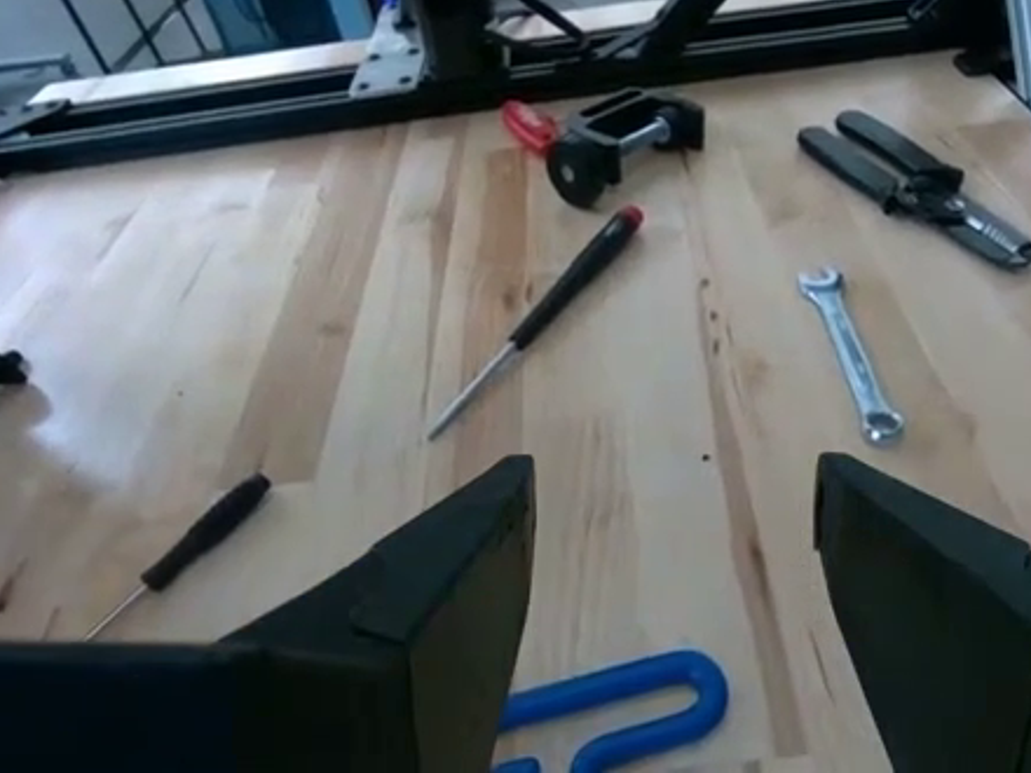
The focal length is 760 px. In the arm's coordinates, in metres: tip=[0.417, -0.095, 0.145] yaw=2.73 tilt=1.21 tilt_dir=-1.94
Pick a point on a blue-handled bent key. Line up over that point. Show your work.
Blue-handled bent key: pixel (608, 692)
Where the gripper would land: below the image
Error right in the image ≈ -0.030 m
Error up in the image ≈ 0.039 m
Image right, in the arm's axes = (cos(yaw), sin(yaw)) = (cos(2.73), sin(2.73)) = (-0.916, 0.400)
Image up, in the arm's axes = (-sin(yaw), cos(yaw)) = (-0.400, -0.916)
Move = error right × image right + error up × image up = -0.030 × (-0.916, 0.400) + 0.039 × (-0.400, -0.916) = (0.012, -0.048) m
New position = tip + move = (0.417, -0.095) + (0.012, -0.048) = (0.429, -0.143) m
Length of the move = √(0.012² + (-0.048)²) = 0.049 m
Lined up before the move (within 0.02 m)? 0.049 ≥ 0.02, so no
